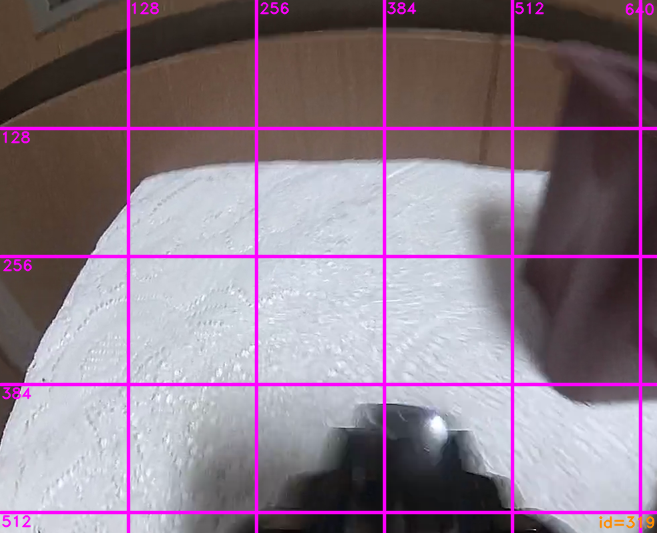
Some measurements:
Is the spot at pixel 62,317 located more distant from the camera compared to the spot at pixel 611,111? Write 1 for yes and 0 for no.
1
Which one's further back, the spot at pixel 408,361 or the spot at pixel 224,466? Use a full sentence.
Comparing how far the spot at pixel 408,361 and the spot at pixel 224,466 are from the camera, the farther is the spot at pixel 408,361.
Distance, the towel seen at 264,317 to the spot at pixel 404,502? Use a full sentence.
The towel seen at 264,317 and the spot at pixel 404,502 are 95 mm apart.
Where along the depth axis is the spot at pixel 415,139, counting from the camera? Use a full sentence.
Looking through the camera, the spot at pixel 415,139 is about 252 mm away.
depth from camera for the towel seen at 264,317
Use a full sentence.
The range from the camera to the towel seen at 264,317 is 169 mm.
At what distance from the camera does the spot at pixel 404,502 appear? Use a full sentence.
The spot at pixel 404,502 has a depth from the camera of 101 mm.
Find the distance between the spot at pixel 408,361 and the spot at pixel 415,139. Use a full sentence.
The actual distance between the spot at pixel 408,361 and the spot at pixel 415,139 is close to 161 mm.
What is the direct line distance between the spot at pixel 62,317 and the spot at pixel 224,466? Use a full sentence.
The distance separating the spot at pixel 62,317 and the spot at pixel 224,466 is roughly 133 mm.
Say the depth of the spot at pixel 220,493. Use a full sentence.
Seen from the camera, the spot at pixel 220,493 lies at a depth of 115 mm.
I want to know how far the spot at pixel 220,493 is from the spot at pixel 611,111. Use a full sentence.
Taking depth into account, the spot at pixel 220,493 and the spot at pixel 611,111 are 162 mm apart.
